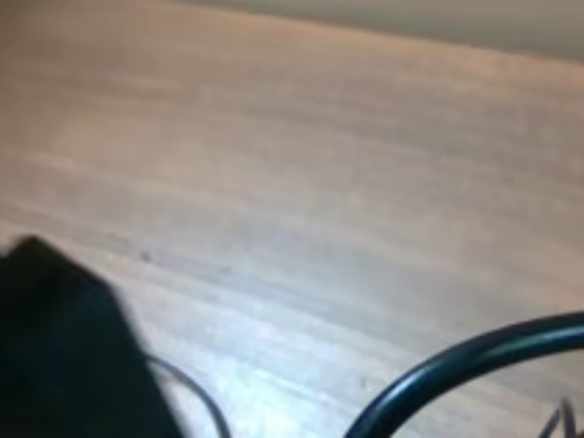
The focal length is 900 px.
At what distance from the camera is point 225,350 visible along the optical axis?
1.835 ft

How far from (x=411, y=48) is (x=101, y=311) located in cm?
55.5

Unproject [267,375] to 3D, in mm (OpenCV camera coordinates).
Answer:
(-14, 92, 536)

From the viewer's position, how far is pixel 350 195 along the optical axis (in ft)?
1.96

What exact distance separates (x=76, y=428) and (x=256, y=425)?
0.39m

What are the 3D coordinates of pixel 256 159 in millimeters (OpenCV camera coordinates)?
(-25, -44, 657)

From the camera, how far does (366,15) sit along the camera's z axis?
27.69 inches

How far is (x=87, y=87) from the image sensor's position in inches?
31.74

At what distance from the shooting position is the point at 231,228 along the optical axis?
2.048ft

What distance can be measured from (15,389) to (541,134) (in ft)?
1.57

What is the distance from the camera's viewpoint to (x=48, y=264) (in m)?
0.14

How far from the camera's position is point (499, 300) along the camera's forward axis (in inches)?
19.80

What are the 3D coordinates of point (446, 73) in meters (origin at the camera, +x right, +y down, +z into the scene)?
(0.111, -0.104, 0.634)

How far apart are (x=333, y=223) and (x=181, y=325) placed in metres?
0.12

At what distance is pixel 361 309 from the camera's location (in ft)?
1.77

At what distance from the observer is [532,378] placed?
18.38 inches
